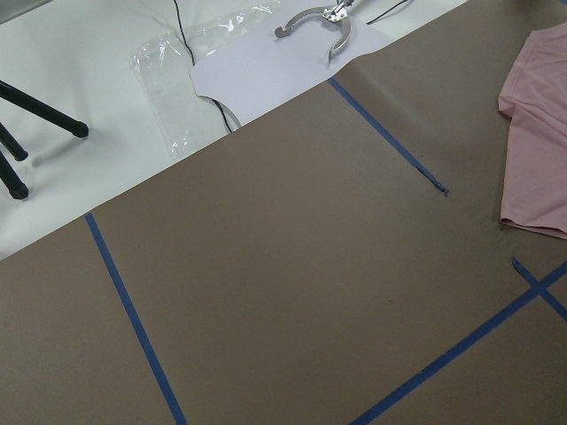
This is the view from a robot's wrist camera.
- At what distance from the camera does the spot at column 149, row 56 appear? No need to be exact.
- About 842 mm
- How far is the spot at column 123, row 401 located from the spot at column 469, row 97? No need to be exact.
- About 590 mm
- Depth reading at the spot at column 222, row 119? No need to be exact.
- About 746 mm
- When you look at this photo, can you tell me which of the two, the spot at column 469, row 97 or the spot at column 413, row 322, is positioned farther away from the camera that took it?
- The spot at column 469, row 97
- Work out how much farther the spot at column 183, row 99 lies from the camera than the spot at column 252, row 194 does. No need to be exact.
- About 229 mm
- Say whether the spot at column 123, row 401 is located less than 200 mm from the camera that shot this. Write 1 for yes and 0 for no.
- 0
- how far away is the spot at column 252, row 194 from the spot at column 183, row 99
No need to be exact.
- About 332 mm
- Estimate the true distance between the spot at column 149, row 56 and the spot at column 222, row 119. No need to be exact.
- About 243 mm
